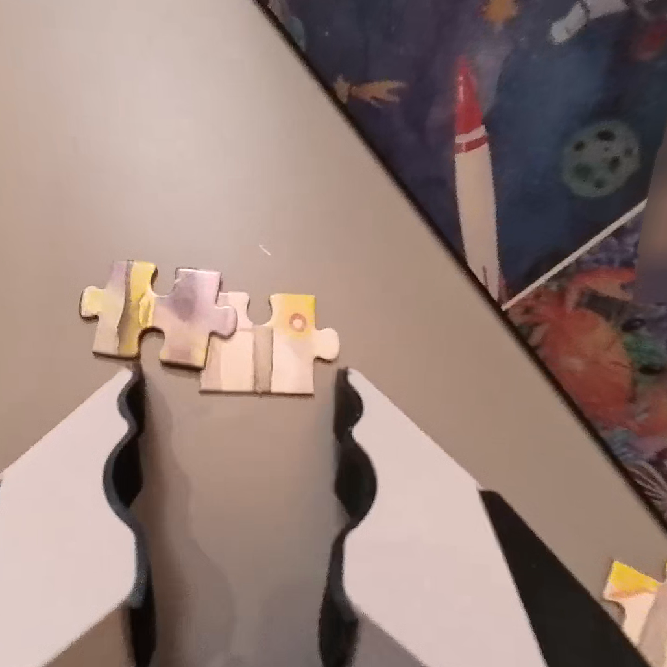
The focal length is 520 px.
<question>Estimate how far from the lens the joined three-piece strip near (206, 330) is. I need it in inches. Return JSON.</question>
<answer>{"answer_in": 6.1}</answer>
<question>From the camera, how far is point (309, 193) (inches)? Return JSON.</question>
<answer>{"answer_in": 7.1}</answer>
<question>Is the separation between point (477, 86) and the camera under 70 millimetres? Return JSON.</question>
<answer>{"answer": false}</answer>
